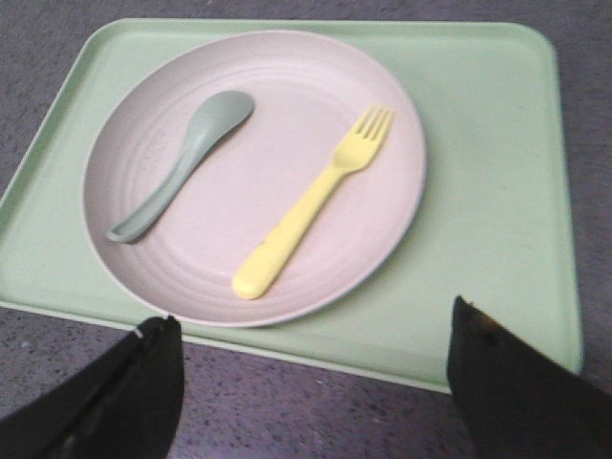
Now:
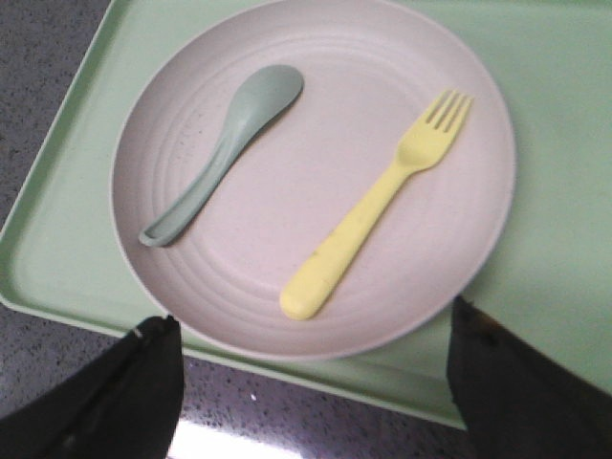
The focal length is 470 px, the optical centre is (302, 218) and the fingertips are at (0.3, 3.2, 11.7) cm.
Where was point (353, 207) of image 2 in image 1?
[296, 203]
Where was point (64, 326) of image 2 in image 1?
[37, 318]
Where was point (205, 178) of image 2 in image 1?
[167, 185]
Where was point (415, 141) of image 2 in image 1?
[347, 148]
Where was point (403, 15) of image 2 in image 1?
[335, 48]
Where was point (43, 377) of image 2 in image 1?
[16, 365]
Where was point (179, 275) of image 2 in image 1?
[143, 267]
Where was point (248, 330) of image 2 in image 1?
[202, 309]
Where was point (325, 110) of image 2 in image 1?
[272, 126]
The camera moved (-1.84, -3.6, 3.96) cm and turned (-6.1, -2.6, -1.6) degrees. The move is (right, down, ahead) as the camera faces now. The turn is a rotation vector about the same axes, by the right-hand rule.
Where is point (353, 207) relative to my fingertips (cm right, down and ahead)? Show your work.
In image 1: (296, 203)
Lens distortion: small
Corrected for the turn = (296, 203) rotated by (6.1, 2.6, 1.6) degrees = (319, 153)
Parallax in y = 153 - 207 = -54 px
Pixels from centre = 153 - 218 = -65 px
Depth = (focal length * move down - pixels from centre * move ahead) / parallax = (470 * (-3.6) - (-65) * 3.96) / (-54) = (-1692 - (-257.4)) / (-54) = -1434.6 / (-54) = 26.6 cm
Right of the camera = (x - centre x) * depth / focal length = (353 - 302) * 26.6 / 470 = 2.9 cm
Down from the camera = (y - centre y) * depth / focal length = (207 - 218) * 26.6 / 470 = -0.6 cm
Offset = (right, down, depth) - fingertips = (2.9, -0.6, 26.6) - (0.3, 3.2, 11.7) = (2.6, -3.8, 14.9) cm
Between the fingers? no
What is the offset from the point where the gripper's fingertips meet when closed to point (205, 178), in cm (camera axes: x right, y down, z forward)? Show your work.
In image 1: (167, 185)
Lens distortion: small
Corrected for the turn = (167, 185) rotated by (6.1, 2.6, 1.6) degrees = (190, 131)
Parallax in y = 131 - 178 = -47 px
Pixels from centre = 131 - 218 = -87 px
Depth = (focal length * move down - pixels from centre * move ahead) / parallax = (470 * (-3.6) - (-87) * 3.96) / (-47) = (-1692 - (-344.52)) / (-47) = -1347.48 / (-47) = 28.7 cm
Right of the camera = (x - centre x) * depth / focal length = (205 - 302) * 28.7 / 470 = -5.9 cm
Down from the camera = (y - centre y) * depth / focal length = (178 - 218) * 28.7 / 470 = -2.4 cm
Offset = (right, down, depth) - fingertips = (-5.9, -2.4, 28.7) - (0.3, 3.2, 11.7) = (-6.2, -5.6, 17.0) cm
Between the fingers? no
